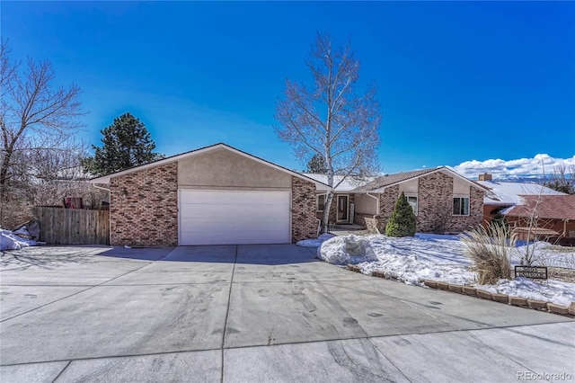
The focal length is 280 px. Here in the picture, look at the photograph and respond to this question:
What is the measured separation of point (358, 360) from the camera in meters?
3.19

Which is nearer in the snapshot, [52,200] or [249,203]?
[249,203]

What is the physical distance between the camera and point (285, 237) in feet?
39.8

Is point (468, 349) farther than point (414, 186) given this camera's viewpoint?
No

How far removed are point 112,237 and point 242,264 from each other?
612 centimetres

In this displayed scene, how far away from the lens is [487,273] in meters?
5.84

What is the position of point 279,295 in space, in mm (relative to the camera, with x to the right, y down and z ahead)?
(-150, 2033, 5449)

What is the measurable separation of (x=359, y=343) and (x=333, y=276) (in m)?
3.46

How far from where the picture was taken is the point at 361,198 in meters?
20.6

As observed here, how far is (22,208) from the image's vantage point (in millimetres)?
11688

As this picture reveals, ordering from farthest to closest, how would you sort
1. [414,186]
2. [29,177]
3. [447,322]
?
1. [414,186]
2. [29,177]
3. [447,322]

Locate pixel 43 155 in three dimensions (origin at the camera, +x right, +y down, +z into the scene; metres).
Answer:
(-12.78, -1.91, 14.57)

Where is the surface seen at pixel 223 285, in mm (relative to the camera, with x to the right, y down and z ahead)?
(-1390, 2032, 6020)

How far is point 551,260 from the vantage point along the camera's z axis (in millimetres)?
7996

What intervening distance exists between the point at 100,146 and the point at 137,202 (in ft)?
52.2

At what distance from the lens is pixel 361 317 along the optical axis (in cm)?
439

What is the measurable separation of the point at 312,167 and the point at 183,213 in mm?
20717

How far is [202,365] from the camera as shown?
3031 millimetres

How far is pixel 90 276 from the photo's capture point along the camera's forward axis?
656cm

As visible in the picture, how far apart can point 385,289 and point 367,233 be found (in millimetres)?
10514

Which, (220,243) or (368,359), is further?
(220,243)

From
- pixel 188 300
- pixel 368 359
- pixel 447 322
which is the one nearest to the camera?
pixel 368 359

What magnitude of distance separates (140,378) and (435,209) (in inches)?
733
